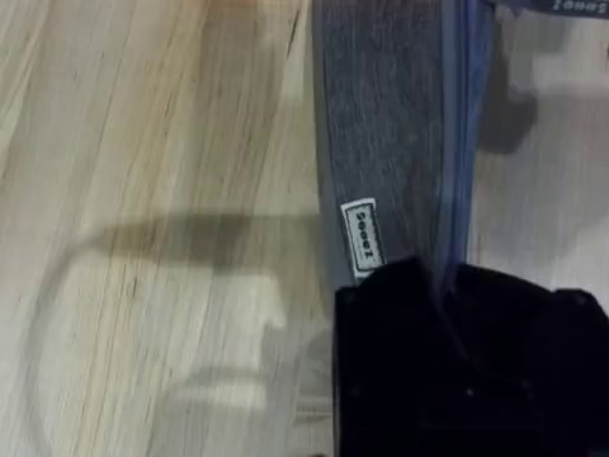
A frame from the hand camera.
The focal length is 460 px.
Work out whether the spot at <53, 184> or the small white label @ <363, 235> is the more distant one. -> The spot at <53, 184> is farther.
Using depth, how far is the spot at <216, 395> from the small white label @ <363, 235>, in metres? -> Approximately 0.121m.
From this vantage point, how far off is the spot at <584, 272>, in metres? -> It's roughly 0.275m from the lens.
